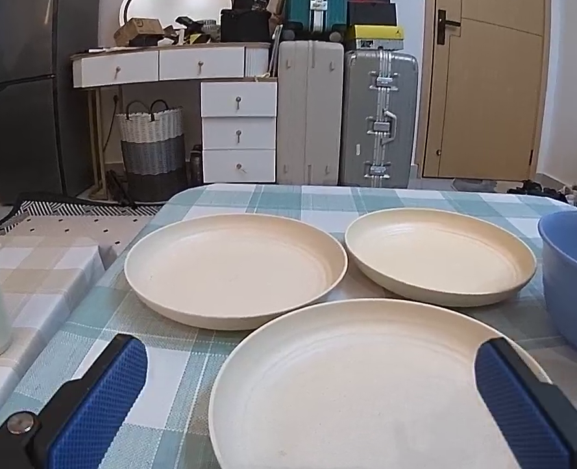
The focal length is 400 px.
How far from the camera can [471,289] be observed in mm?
421

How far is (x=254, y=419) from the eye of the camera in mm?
248

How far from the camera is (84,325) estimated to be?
0.352 meters

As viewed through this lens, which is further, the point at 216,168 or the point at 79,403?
the point at 216,168

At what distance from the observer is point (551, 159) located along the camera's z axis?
282.4 centimetres

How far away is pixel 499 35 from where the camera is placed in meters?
2.515

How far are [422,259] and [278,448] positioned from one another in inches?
13.26

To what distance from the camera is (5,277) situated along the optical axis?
0.613 metres

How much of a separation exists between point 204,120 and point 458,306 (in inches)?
82.02

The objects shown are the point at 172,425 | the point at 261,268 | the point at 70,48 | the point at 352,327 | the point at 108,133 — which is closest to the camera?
the point at 172,425

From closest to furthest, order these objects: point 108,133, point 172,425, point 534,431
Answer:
1. point 534,431
2. point 172,425
3. point 108,133

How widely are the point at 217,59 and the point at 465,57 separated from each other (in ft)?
6.098

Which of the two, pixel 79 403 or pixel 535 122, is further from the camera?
pixel 535 122

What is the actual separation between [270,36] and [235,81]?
0.348m

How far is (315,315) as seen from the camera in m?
0.335

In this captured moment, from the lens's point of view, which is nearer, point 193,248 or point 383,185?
point 193,248

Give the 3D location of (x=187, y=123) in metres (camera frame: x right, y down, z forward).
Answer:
(-0.650, -0.702, 2.424)

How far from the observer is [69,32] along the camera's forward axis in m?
1.914

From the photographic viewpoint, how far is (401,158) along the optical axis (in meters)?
2.324

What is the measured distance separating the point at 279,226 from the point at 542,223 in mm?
326

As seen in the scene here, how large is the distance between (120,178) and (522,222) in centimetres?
241.4

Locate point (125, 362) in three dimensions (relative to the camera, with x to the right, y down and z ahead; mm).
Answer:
(-43, 34, 96)

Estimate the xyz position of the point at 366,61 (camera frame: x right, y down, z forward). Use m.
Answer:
(0.431, -0.978, 2.075)
